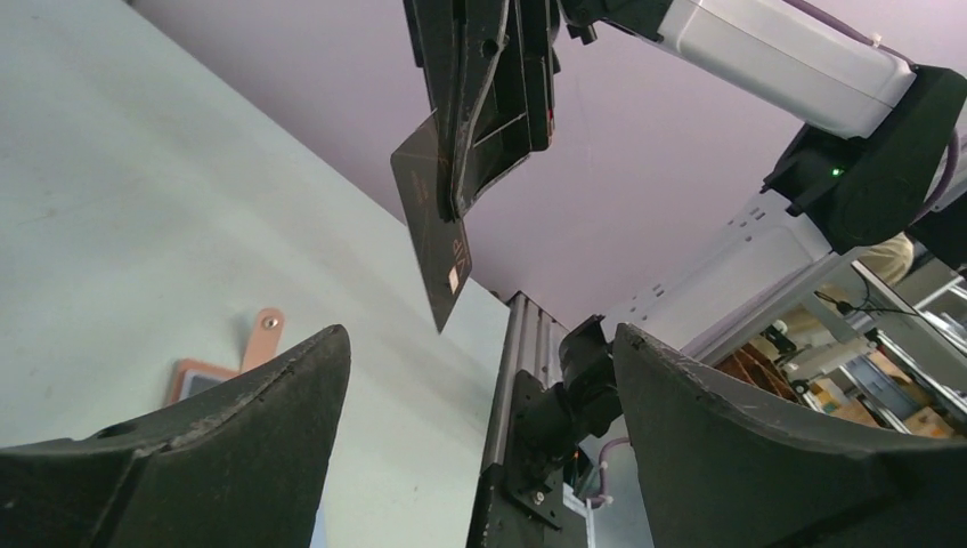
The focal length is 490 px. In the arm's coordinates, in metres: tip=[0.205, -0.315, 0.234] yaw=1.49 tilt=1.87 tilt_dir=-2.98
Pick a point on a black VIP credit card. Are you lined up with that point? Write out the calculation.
Black VIP credit card: at (438, 234)
Spot straight below the gripper: below the picture
Gap right in the picture ≈ -0.014 m
Gap up in the picture ≈ 0.078 m
Picture right, in the arm's axes = (cos(yaw), sin(yaw)) = (cos(1.49), sin(1.49)) = (0.081, 0.997)
Picture up, in the arm's axes = (-sin(yaw), cos(yaw)) = (-0.997, 0.081)
Move = gap right · picture right + gap up · picture up = -0.014 · (0.081, 0.997) + 0.078 · (-0.997, 0.081) = (-0.079, -0.008) m
New position = tip + move = (0.205, -0.315) + (-0.079, -0.008) = (0.126, -0.323) m
Length of the move = √((-0.079)² + (-0.008)²) = 0.079 m
Lined up (within 0.02 m)? 0.079 ≥ 0.02, so no
